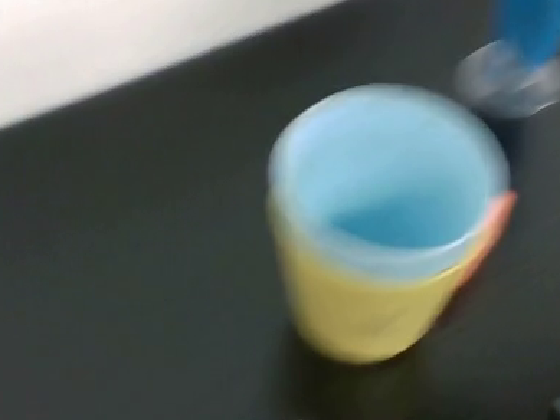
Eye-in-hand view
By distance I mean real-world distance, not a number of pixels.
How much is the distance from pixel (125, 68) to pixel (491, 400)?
Approximately 26.6 cm
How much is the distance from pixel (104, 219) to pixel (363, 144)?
Approximately 16.5 cm
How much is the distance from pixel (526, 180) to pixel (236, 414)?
Approximately 19.9 cm
